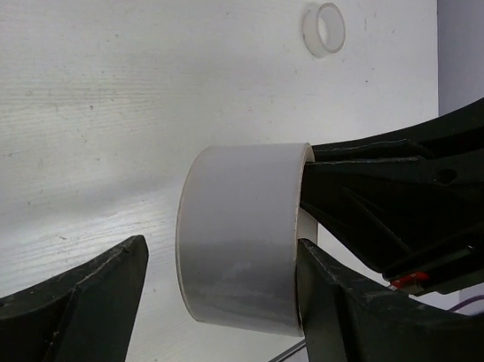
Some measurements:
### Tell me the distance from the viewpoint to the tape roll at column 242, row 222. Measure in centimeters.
12.8

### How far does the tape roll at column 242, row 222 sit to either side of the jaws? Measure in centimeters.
right: 1.0

